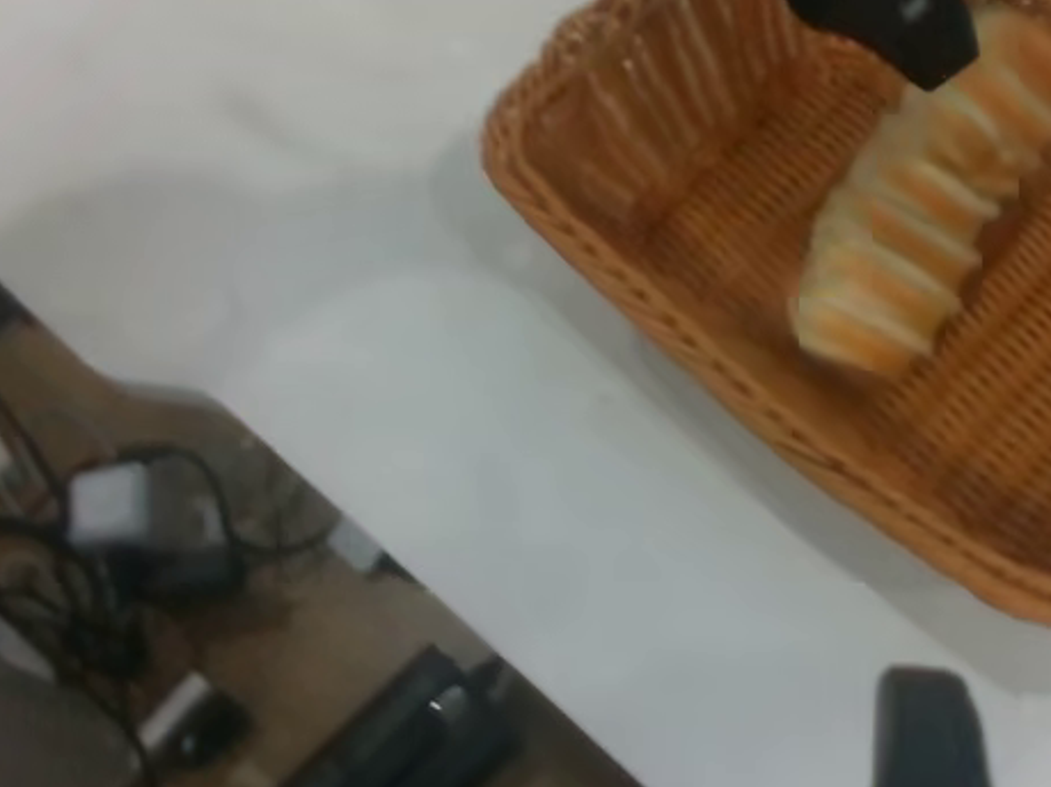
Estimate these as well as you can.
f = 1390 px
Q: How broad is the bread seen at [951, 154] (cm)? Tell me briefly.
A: Around 5.3 cm across.
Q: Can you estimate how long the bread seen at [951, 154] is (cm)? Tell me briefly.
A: I'd say 14.6 cm.
